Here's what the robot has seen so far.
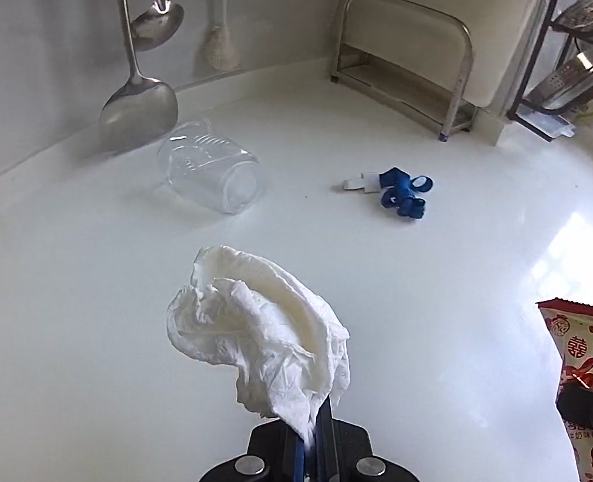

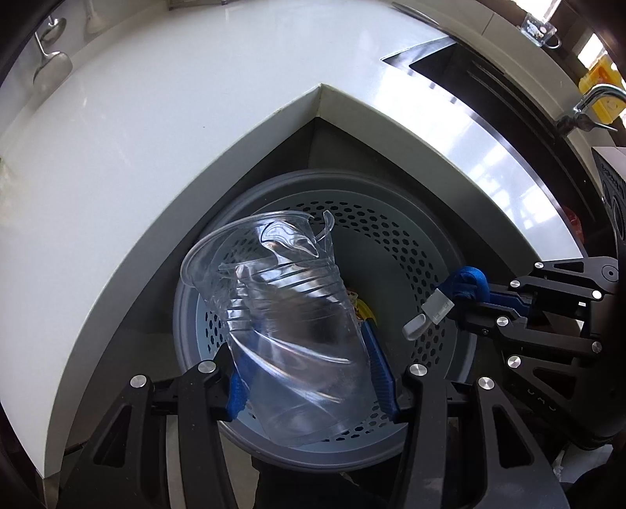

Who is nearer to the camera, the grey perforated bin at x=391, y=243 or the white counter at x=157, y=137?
the white counter
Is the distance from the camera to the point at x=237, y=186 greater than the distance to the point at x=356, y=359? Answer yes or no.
yes
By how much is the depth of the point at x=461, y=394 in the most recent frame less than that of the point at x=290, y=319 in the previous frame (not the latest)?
4.3 centimeters
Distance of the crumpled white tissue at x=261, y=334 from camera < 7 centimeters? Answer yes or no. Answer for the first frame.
no
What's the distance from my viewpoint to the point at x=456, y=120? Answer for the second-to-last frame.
approximately 45.1 centimeters
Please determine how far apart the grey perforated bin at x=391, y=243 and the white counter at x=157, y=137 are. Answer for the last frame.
approximately 25.1 centimeters
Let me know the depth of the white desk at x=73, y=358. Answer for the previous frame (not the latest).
approximately 22.0 centimeters
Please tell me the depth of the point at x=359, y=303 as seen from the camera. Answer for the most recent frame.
approximately 38.0 centimeters
